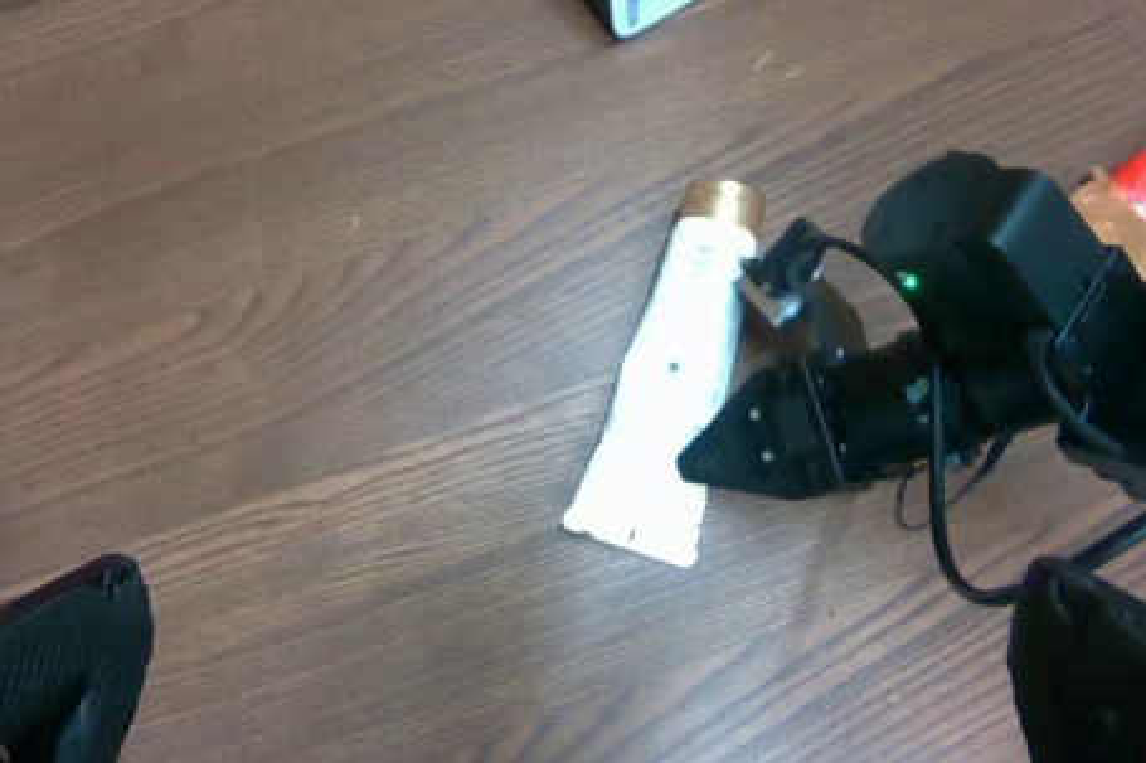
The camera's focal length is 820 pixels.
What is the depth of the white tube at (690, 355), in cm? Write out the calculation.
Real span ≈ 22.3 cm
Opposite edges: (626, 548), (746, 187)
Apparent span = √((746 - 626)² + (548 - 187)²) = 380 px
Depth = focal length × real span / apparent span = 820 × 22.3 / 380 = 48.1 cm
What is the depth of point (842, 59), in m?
0.545
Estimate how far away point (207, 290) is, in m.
0.505
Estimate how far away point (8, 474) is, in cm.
47.4
